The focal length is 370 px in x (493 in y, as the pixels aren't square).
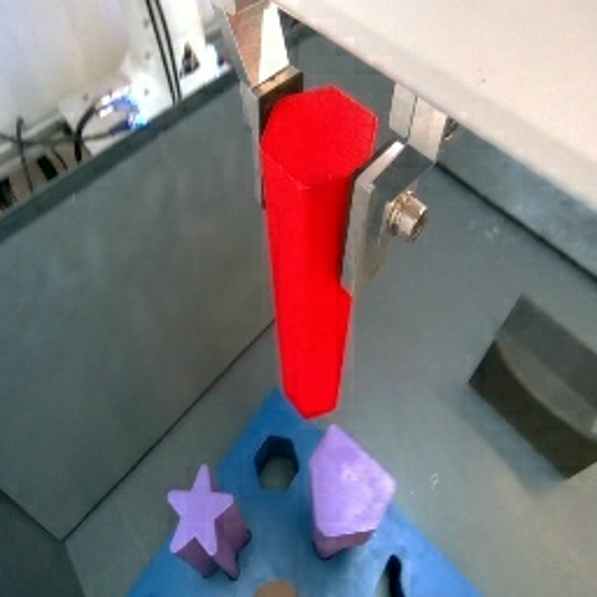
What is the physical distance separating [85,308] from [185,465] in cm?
16.1

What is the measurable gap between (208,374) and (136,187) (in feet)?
0.571

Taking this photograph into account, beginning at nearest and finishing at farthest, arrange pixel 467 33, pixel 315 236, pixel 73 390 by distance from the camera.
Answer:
pixel 467 33 → pixel 315 236 → pixel 73 390

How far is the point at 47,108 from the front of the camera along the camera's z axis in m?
0.714

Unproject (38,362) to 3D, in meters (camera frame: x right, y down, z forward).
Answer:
(-0.239, 0.044, 0.342)

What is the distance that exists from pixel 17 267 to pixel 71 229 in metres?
0.051

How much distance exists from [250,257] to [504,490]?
340 millimetres

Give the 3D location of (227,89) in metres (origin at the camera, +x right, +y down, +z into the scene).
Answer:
(-0.075, -0.187, 0.428)

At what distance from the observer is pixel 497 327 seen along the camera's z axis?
0.467 m

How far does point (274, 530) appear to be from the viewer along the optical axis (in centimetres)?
32.2

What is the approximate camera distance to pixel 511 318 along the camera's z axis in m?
0.451

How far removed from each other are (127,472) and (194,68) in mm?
431

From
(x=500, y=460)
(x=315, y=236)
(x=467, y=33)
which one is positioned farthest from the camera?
(x=500, y=460)

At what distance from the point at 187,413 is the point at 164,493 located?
6.8cm

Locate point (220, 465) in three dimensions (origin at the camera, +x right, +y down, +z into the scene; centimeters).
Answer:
(-6.8, 11.7, 34.7)

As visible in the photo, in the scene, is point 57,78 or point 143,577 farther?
point 57,78

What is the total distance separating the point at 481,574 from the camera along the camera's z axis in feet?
1.137

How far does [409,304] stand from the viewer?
1.590 feet

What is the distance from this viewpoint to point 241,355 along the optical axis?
0.455 metres

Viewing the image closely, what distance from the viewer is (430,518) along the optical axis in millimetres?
369

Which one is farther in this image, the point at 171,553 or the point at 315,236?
the point at 171,553

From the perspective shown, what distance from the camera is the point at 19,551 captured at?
0.315m

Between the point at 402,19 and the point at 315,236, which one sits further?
the point at 315,236
